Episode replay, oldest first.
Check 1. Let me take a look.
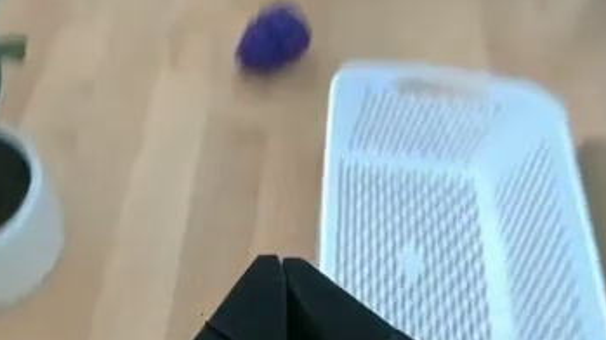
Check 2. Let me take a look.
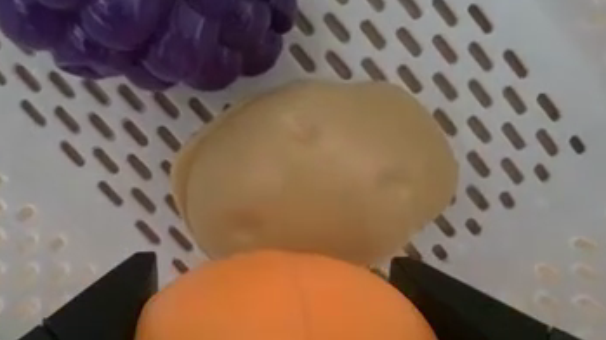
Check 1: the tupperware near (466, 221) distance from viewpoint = 0.42m
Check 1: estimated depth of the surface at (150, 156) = 0.41m
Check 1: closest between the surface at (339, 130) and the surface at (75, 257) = The surface at (75, 257)
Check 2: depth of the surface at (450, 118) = 0.15m
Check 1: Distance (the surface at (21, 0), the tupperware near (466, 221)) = 0.41m
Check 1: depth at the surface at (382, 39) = 0.51m
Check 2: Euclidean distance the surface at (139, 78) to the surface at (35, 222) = 0.05m
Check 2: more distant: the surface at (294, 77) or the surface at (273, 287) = The surface at (294, 77)
